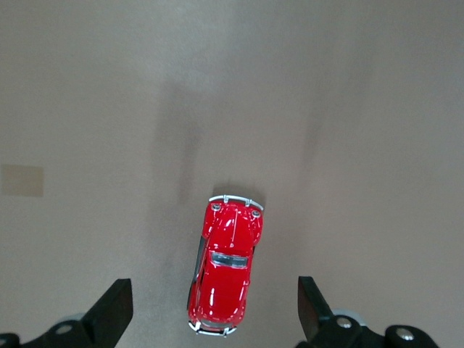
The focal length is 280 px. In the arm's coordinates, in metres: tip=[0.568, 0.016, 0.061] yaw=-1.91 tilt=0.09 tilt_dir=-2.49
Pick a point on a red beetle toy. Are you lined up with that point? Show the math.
Red beetle toy: at (224, 274)
Spot straight below the gripper: (216, 260)
Error right in the image ≈ 0.006 m
Error up in the image ≈ -0.010 m
Image right, in the arm's axes = (cos(yaw), sin(yaw)) = (cos(-1.91), sin(-1.91)) = (-0.333, -0.943)
Image up, in the arm's axes = (-sin(yaw), cos(yaw)) = (0.943, -0.333)
Move = error right × image right + error up × image up = 0.006 × (-0.333, -0.943) + (-0.010) × (0.943, -0.333) = (-0.011, -0.002) m
Target = tip + move = (0.568, 0.016) + (-0.011, -0.002) = (0.557, 0.014) m
Length of the move = √((-0.011)² + (-0.002)²) = 0.011 m
Lined up (within 0.02 m)? 0.011 < 0.02, so yes
